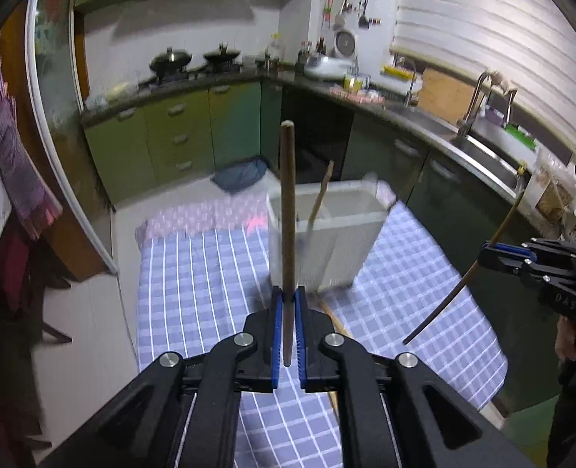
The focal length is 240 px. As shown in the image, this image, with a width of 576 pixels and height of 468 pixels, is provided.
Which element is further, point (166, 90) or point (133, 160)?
point (133, 160)

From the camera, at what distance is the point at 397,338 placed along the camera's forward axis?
0.313 m

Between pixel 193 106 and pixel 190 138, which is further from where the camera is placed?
pixel 190 138

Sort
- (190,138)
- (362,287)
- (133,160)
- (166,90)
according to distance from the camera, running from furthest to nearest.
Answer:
(190,138) > (133,160) > (166,90) > (362,287)

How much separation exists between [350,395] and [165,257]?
414mm

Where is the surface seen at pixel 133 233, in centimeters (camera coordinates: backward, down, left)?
(-136.5, -0.5, 105.3)

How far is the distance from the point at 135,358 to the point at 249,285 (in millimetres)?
952

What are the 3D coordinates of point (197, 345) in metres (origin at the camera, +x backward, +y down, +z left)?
(-0.289, 0.157, 0.128)

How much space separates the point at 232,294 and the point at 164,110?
143.6cm

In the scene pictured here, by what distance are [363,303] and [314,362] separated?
0.309m

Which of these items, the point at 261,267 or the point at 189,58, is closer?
the point at 261,267

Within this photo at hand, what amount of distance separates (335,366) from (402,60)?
1.742m

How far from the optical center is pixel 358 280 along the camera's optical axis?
1.262 ft

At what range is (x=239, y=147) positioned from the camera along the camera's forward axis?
1788mm

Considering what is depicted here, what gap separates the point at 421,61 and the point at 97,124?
204.4 cm

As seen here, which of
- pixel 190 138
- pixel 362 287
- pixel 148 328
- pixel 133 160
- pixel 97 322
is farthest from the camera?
pixel 190 138

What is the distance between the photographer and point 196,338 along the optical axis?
0.974ft

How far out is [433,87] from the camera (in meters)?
0.977

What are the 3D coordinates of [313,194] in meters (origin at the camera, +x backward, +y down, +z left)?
(-0.290, -0.049, -0.031)

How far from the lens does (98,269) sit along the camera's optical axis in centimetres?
107.4

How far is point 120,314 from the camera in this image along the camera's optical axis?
971mm

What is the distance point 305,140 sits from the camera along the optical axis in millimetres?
1365

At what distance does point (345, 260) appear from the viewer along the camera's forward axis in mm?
317
